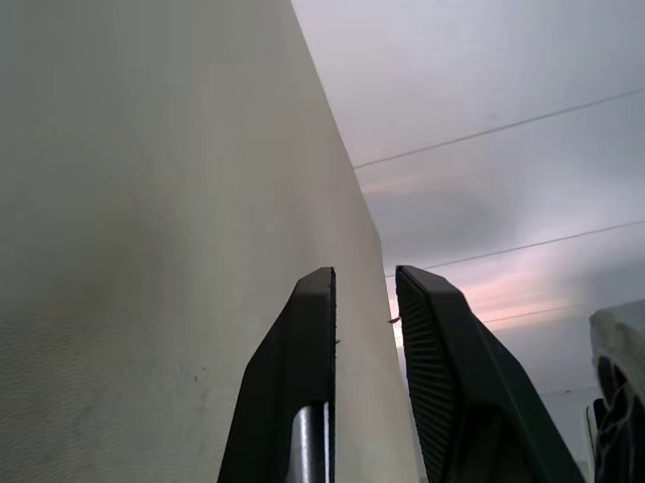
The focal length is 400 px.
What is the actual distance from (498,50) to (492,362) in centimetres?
54.5

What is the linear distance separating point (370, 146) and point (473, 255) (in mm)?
360

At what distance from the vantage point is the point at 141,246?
4.99 inches

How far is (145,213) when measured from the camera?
0.133 m

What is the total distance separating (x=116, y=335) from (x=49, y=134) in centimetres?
5.7

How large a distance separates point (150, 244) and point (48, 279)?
0.126 feet

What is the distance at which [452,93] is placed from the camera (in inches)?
21.59

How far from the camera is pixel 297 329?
0.234ft

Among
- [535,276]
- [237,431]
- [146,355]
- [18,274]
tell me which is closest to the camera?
[237,431]

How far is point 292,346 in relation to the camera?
6.8 centimetres

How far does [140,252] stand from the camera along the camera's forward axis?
12.6 cm

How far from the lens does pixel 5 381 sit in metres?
0.081

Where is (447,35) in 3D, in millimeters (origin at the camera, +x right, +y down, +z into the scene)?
(151, -252, 485)

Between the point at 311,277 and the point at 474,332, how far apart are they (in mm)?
39

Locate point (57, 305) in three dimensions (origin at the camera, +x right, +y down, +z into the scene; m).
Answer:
(-0.065, 0.016, 0.096)

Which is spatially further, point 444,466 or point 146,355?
point 146,355

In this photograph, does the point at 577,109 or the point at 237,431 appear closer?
the point at 237,431

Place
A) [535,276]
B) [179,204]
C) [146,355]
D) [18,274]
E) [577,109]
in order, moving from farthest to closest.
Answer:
[535,276]
[577,109]
[179,204]
[146,355]
[18,274]

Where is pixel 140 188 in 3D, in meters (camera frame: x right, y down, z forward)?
(-0.062, -0.018, 0.133)

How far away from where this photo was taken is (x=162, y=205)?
14.3cm

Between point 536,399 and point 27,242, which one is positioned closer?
point 536,399

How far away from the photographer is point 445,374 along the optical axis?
0.065 m

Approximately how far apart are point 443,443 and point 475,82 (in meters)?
0.565
